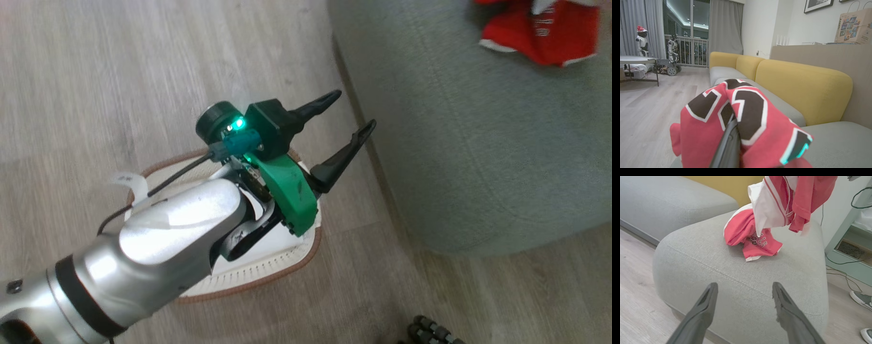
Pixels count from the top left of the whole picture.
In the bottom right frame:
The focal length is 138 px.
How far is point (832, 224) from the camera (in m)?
1.253
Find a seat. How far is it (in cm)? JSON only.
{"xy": [738, 266], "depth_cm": 36.1}
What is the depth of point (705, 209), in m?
0.703
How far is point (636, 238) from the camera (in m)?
0.890
